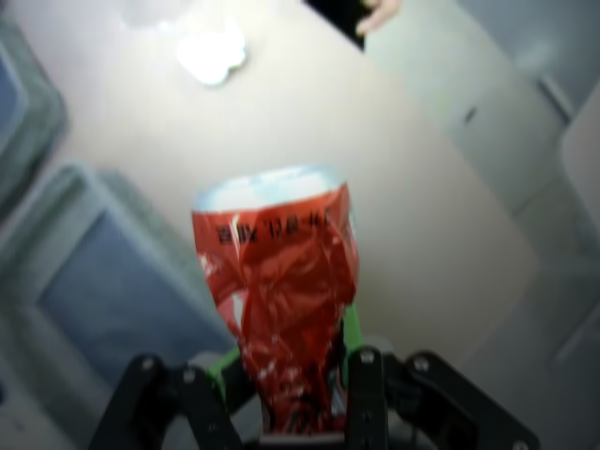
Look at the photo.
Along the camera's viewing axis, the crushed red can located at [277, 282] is 0.10 m out.
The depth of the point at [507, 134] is 1.22 m.
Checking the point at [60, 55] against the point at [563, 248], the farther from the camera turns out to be the point at [563, 248].
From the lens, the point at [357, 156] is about 0.32 m away.
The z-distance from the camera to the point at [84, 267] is 0.31 m.
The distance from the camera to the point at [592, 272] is 1.20 m.
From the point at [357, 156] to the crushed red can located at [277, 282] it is 0.25 m.
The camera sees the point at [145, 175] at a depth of 0.32 m.
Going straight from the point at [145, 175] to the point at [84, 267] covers 0.12 m.
